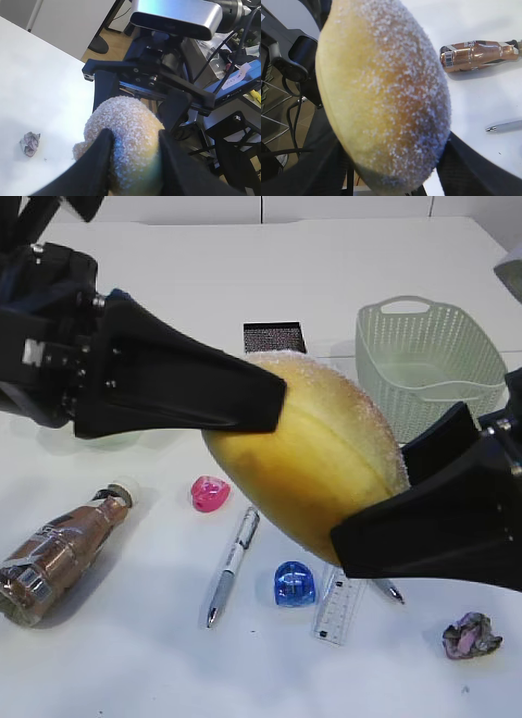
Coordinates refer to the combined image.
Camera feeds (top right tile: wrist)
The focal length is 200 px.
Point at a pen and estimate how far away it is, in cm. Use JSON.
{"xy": [505, 127], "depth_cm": 32.0}
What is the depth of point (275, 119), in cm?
206.6
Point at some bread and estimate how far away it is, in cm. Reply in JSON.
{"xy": [383, 90], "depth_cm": 7.8}
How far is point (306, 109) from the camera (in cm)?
184.7
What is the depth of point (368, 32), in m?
0.08
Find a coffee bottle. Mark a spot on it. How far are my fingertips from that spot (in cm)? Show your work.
Where the fingertips would meet: at (390, 132), depth ≈ 12.1 cm
Coffee bottle: at (477, 55), depth ≈ 38.1 cm
Forward = object depth - fingertip depth = 38.1 - 12.1 = 26.0 cm
Right of the fingertips ≈ 16.2 cm
Down from the fingertips ≈ -9.1 cm
Straight-line distance = sqrt(forward^2 + right^2 + down^2) = sqrt(26.0^2 + 16.2^2 + (-9.1)^2) = 32.0 cm
